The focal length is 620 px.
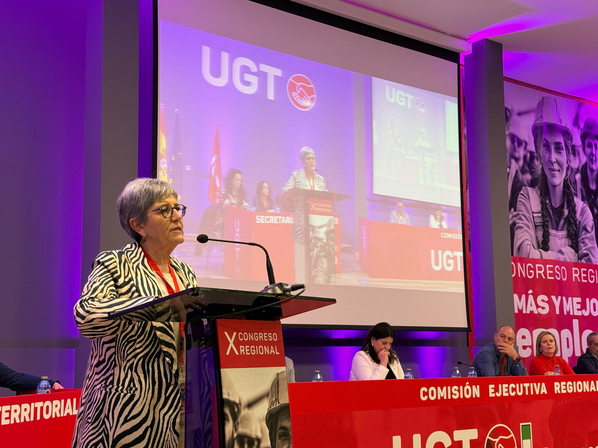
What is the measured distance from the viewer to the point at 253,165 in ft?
17.0

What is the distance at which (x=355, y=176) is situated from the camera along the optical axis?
5.77m

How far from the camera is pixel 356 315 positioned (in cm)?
551

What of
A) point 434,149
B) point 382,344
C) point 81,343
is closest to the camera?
point 81,343

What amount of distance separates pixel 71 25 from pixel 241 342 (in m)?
4.08

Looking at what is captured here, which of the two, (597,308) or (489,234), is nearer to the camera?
(489,234)

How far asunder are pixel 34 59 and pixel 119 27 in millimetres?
685

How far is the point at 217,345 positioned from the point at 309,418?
4.39 feet

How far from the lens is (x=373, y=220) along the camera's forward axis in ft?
19.1

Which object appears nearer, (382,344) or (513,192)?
(382,344)

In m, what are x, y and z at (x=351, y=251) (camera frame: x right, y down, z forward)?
(0.47, 0.25, 5.61)

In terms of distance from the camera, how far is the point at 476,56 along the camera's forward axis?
271 inches

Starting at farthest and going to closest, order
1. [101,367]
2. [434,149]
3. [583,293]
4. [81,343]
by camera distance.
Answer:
1. [583,293]
2. [434,149]
3. [81,343]
4. [101,367]

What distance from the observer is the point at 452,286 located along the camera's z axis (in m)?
6.25

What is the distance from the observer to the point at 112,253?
1.55 m

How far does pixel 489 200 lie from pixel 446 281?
105cm

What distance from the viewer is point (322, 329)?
17.6ft

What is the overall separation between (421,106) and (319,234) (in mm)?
1955

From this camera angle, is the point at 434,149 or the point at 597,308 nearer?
the point at 434,149

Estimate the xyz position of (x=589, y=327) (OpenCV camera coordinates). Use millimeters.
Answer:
(3596, 1287, 7695)

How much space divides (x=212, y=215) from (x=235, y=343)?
11.3 feet

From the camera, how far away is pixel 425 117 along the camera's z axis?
21.0 feet

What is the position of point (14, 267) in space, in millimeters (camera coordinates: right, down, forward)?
(-1950, 297, 4258)
